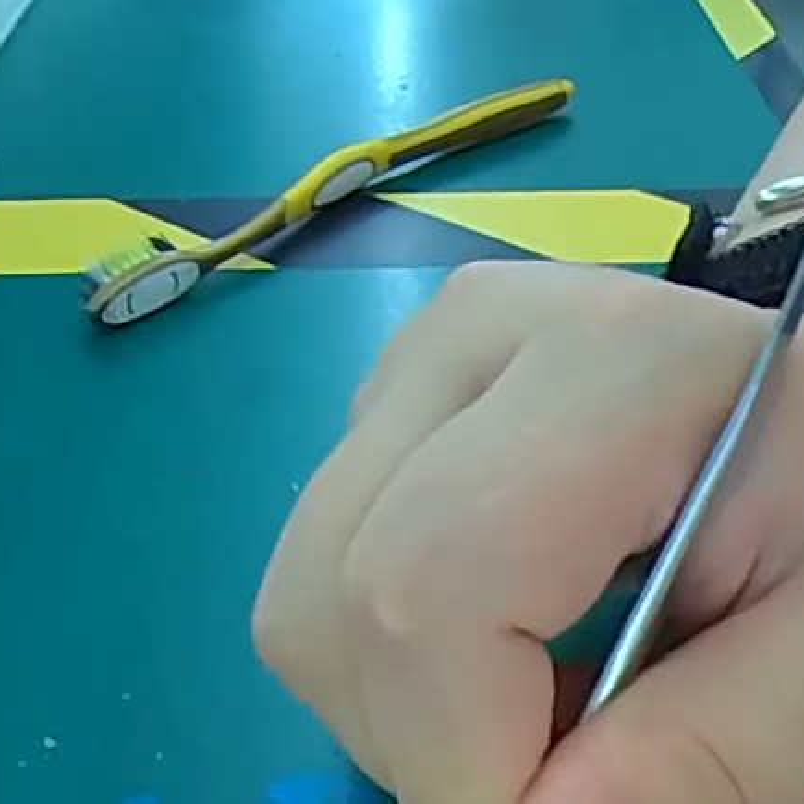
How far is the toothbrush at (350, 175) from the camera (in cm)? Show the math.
Opposite edges: (85, 311), (563, 79)
Physical span across the view ≈ 15.7 cm
Span in the image = √((563 − 85)² + (311 − 79)²) = 531 px
Focal length ≈ 1090 px
Distance from the camera = focal length × physical span / span in the image = 1090 × 15.7 / 531 = 32.2 cm
